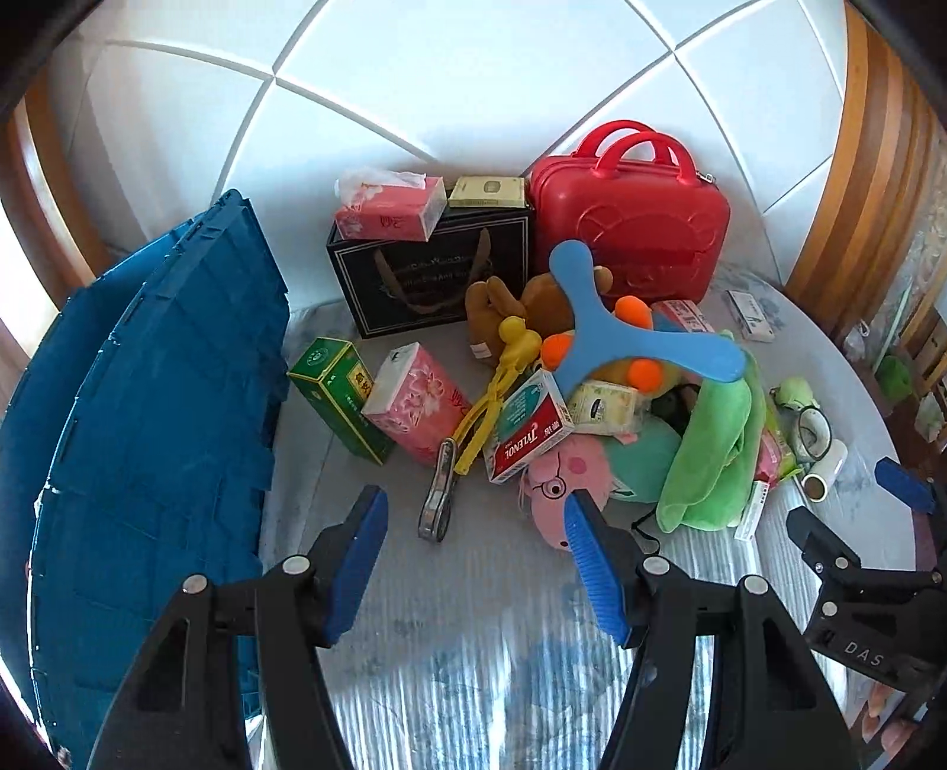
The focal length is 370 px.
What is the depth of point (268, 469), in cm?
40.0
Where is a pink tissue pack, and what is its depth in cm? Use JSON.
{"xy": [415, 403], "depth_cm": 35.9}
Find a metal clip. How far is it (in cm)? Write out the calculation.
Pixel: (437, 497)
Edges: (429, 541), (452, 438)
Span in the image = √((452 - 429)² + (541 - 438)²) = 106 px
True span ≈ 11.3 cm
Distance = focal length · true span / span in the image = 370 · 11.3 / 106 = 39.4 cm
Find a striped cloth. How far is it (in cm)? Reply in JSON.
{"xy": [474, 651], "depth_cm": 30.4}
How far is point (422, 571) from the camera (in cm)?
35.8
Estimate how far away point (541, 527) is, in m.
0.33
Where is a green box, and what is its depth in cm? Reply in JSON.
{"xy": [340, 397], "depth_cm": 33.8}
